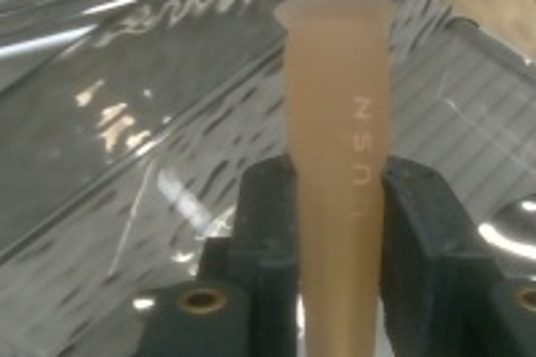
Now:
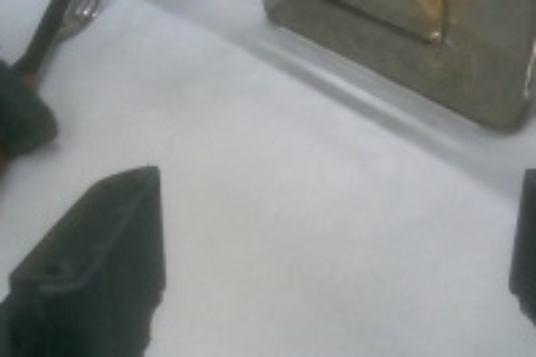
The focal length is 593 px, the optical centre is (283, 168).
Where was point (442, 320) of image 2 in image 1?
out of view
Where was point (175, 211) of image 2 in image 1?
out of view
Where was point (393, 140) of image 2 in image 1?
out of view
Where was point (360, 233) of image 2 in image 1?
out of view
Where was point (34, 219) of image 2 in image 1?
out of view
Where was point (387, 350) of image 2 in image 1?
out of view
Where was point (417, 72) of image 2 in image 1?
out of view
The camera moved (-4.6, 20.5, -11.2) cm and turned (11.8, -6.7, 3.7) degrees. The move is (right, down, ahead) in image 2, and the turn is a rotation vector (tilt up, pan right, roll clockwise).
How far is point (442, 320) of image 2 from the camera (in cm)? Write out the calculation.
Match in image 1: out of view, so can't triangulate
Depth by eye: about 19.2 cm
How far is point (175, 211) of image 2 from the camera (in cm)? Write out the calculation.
Match in image 1: out of view, so can't triangulate
Depth by eye: about 23.8 cm
